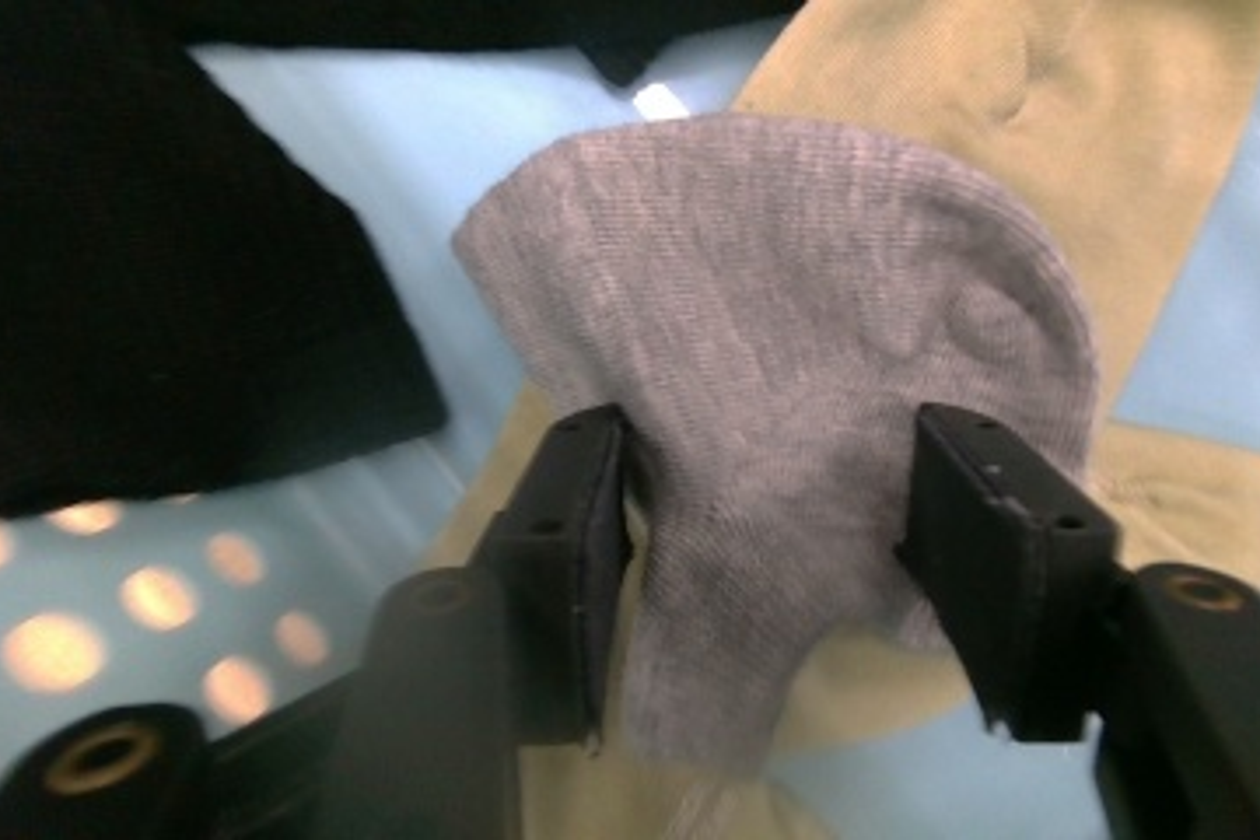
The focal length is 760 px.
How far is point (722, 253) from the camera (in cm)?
9.5
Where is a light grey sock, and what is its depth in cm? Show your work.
Location: (768, 278)
Edge pixels: (711, 117), (895, 631)
Apparent span = √((895 − 711)² + (631 − 117)²) = 546 px
Real span ≈ 7.4 cm
Distance = focal length × real span / apparent span = 760 × 7.4 / 546 = 10.3 cm
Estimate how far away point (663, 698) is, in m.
0.103
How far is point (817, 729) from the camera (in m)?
0.134
